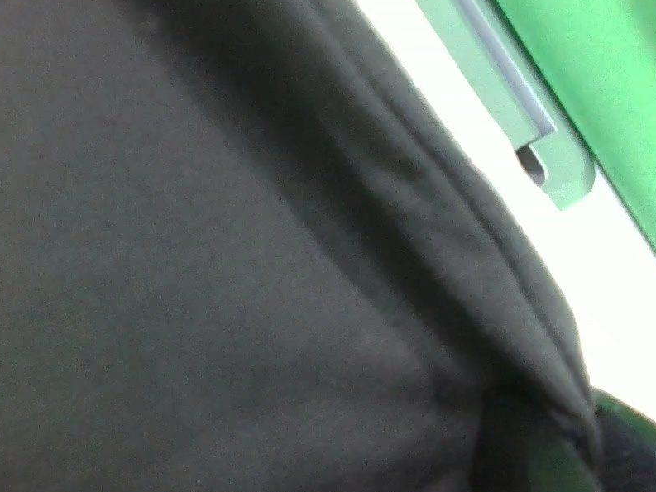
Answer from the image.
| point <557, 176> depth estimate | 0.212 m |
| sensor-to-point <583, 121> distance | 0.215 m |
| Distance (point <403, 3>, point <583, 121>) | 0.060 m |
